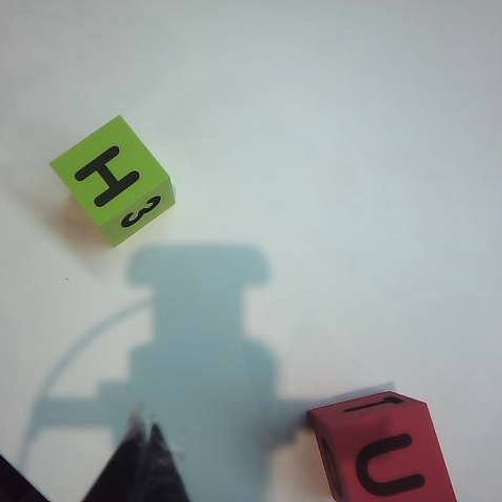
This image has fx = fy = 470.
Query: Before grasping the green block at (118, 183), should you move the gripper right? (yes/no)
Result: no
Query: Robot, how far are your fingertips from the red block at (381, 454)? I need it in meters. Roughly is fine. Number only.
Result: 0.18
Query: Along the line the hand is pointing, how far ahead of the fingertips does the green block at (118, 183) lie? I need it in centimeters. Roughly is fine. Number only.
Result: 19
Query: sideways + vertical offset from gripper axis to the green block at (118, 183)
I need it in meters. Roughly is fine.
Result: left by 0.04, then down by 0.03
